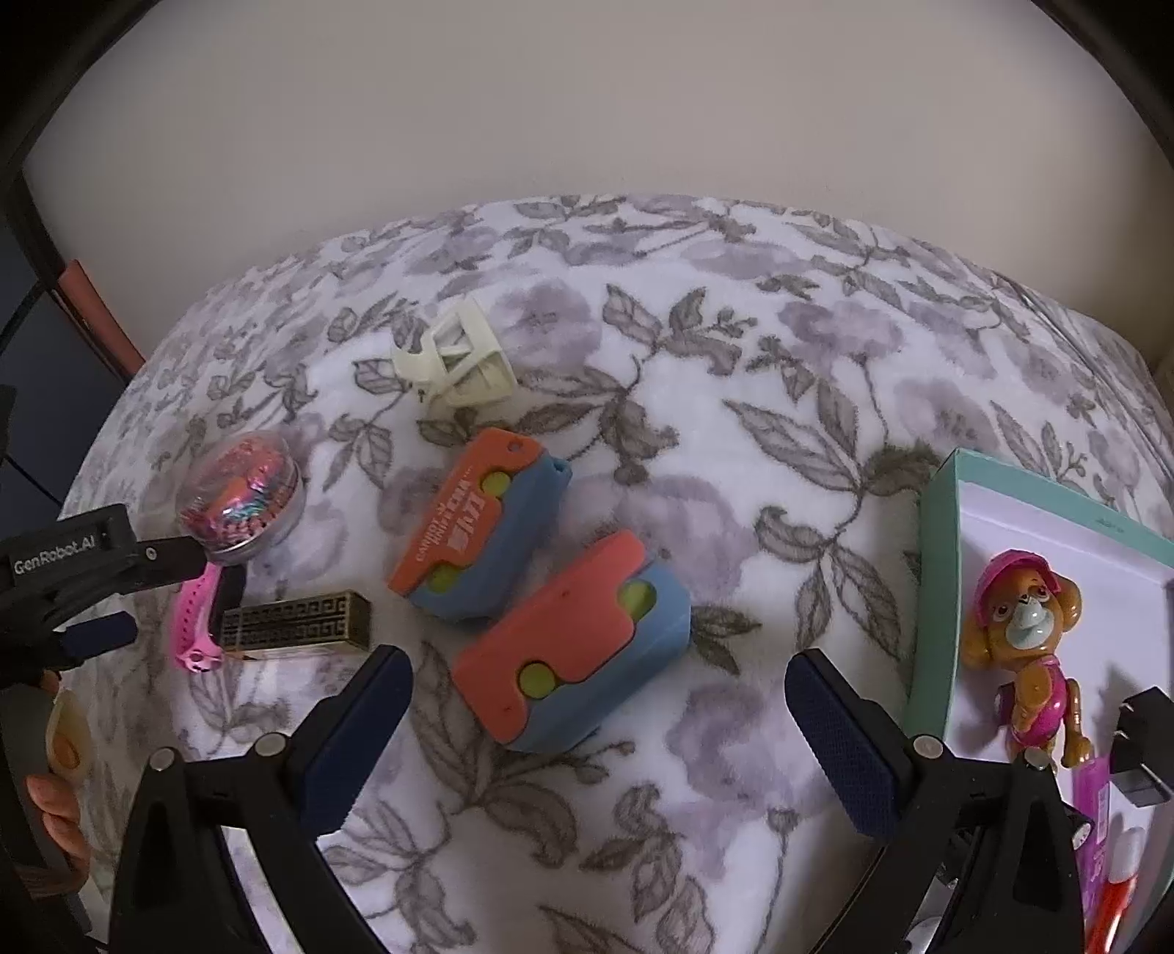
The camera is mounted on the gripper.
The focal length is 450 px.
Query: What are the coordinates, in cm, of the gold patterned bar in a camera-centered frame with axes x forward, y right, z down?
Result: [14.2, -11.5, 4.0]
